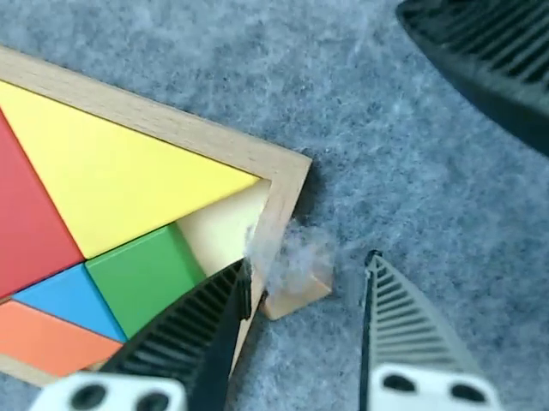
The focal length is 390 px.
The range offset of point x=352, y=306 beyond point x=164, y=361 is 5.4 centimetres.
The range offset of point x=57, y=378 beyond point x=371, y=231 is 2.1 centimetres.
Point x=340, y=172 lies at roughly 12.5 centimetres from the camera.
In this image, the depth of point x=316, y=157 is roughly 12.5 centimetres.
